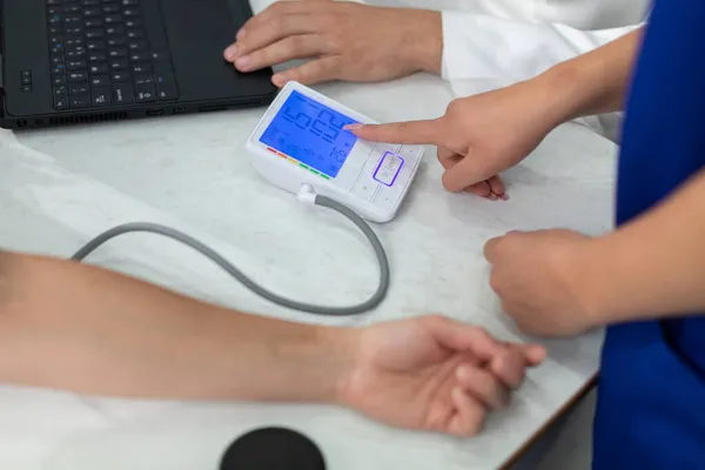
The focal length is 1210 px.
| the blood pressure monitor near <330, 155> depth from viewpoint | 93 centimetres |
